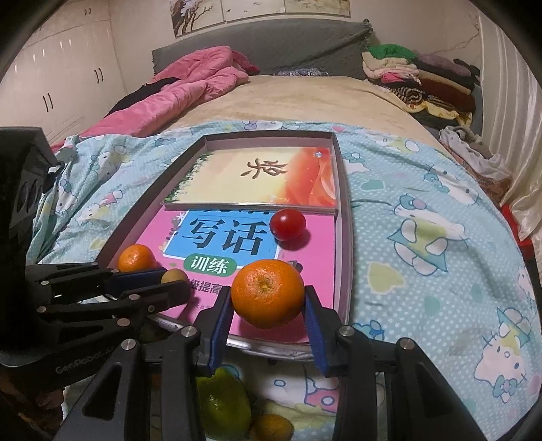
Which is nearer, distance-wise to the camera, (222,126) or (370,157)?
(370,157)

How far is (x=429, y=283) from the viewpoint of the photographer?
14.0 cm

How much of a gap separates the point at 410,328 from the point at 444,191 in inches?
8.67

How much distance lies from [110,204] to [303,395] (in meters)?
0.347

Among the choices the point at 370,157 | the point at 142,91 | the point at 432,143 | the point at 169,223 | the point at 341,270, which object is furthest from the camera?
the point at 142,91

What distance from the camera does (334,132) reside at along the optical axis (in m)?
0.339

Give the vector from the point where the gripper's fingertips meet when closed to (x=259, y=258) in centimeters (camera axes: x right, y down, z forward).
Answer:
(-0.9, -1.9, 4.5)

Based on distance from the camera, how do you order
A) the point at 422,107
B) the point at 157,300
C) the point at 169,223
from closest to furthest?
the point at 157,300, the point at 169,223, the point at 422,107

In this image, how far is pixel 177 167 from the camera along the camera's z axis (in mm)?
270

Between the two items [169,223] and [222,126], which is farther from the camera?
[222,126]

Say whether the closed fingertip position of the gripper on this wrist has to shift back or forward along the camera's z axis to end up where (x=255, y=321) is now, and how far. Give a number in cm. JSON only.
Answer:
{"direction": "back", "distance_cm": 2.9}

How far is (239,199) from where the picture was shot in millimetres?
218

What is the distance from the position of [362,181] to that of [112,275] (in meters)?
0.279

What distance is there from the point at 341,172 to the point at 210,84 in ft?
3.208

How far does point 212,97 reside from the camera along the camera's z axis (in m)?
0.783

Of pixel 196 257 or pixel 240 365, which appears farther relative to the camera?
pixel 196 257

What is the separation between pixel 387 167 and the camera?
0.257 metres

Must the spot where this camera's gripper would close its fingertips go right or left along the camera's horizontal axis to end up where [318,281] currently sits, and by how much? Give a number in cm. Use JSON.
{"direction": "right", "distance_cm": 3.7}

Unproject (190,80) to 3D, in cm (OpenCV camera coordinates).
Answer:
(-53.7, -107.8, 104.8)

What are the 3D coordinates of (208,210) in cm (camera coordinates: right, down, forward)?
(-6.7, -3.0, 22.4)

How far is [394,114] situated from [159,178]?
0.680m

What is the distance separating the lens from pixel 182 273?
0.504 feet

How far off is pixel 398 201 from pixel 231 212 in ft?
0.610

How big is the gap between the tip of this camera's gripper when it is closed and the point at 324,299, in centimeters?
4.0

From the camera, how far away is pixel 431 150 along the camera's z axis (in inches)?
11.22

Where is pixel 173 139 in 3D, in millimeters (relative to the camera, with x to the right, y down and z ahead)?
(-218, -222, 400)

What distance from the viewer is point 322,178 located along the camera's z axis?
0.229 m
